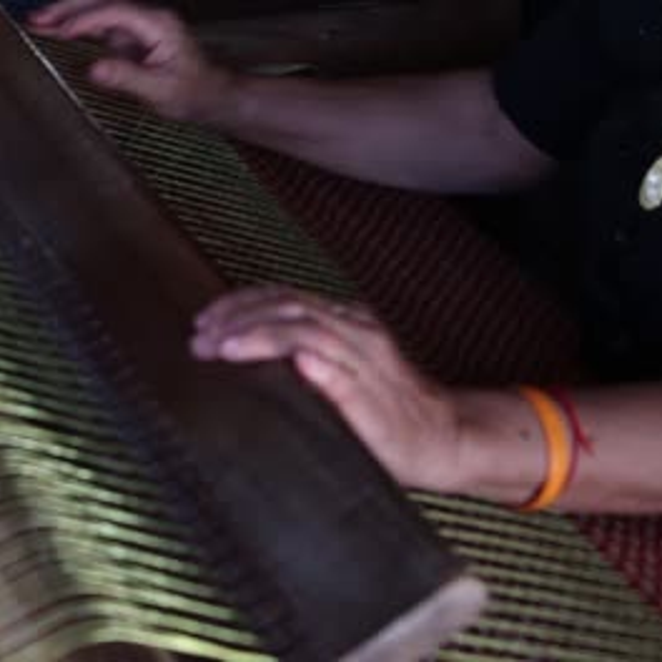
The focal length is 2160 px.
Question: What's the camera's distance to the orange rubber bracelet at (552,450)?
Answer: 1137 millimetres

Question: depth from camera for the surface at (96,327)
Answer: 1068 millimetres

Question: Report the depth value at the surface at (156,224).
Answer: 1072 millimetres

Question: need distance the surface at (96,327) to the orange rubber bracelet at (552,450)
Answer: 256 millimetres

